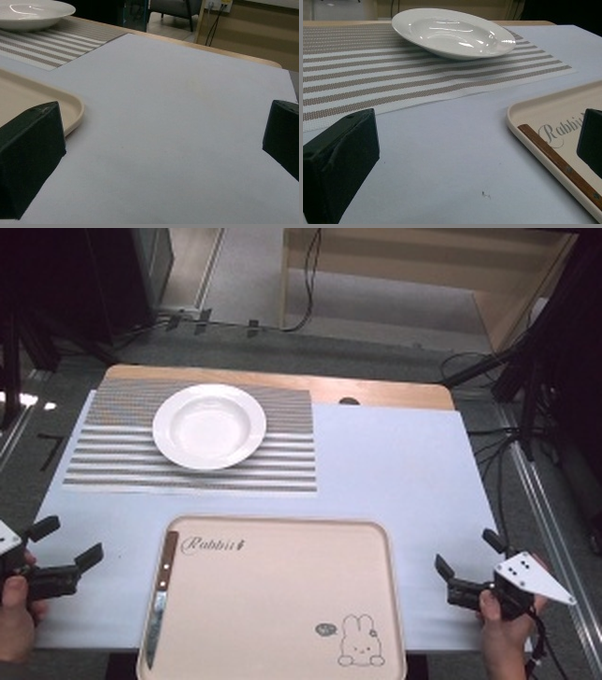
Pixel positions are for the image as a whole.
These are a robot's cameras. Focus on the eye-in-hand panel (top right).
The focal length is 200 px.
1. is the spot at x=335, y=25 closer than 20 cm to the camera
no
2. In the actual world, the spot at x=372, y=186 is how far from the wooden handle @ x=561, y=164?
Looks like 16.2 cm.
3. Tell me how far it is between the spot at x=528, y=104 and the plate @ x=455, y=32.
23.0 cm or so.
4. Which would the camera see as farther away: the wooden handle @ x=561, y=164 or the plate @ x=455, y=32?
The plate is the more distant one.
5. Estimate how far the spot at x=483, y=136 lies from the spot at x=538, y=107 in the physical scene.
That's roughly 10.0 cm.
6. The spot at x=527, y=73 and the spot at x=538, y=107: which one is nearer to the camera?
Going with the spot at x=538, y=107.
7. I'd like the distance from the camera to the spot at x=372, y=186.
I'd estimate 15.5 cm.
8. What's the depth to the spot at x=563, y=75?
36.2 cm or so.
